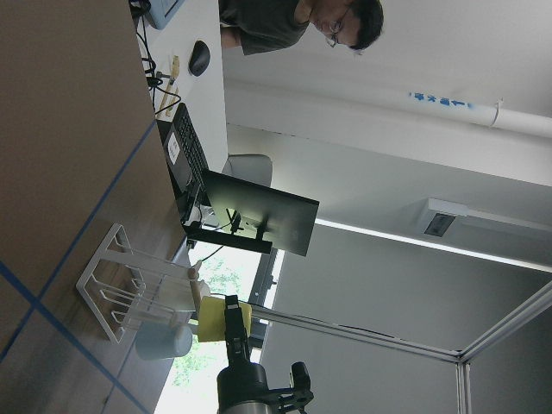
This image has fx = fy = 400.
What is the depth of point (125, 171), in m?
0.703
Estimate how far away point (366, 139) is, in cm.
239.4
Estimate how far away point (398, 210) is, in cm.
272.5
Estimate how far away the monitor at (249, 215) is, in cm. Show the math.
True size ≈ 31.2 cm
Endpoints: (210, 204), (310, 233)
Size in the image = √((310 − 210)² + (233 − 204)²) = 104 px
Distance from the camera = focal length × true size / size in the image = 400 × 31.2 / 104 = 120.0 cm
